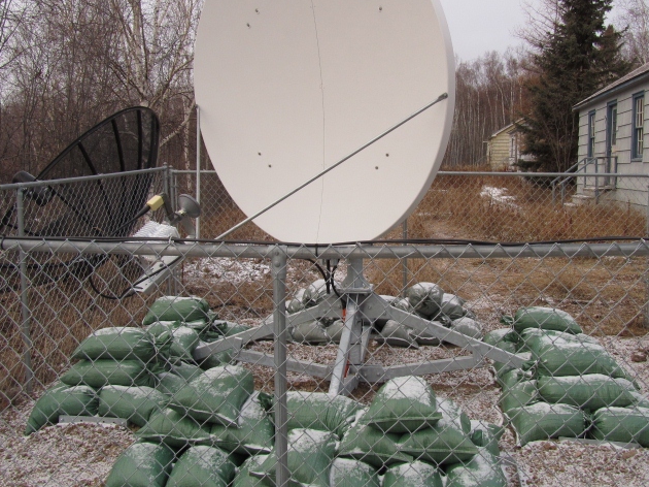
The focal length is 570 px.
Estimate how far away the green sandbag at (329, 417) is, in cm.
288.3
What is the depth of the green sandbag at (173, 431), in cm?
285.4
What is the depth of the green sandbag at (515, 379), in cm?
381.0
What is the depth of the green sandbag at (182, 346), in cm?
402.3
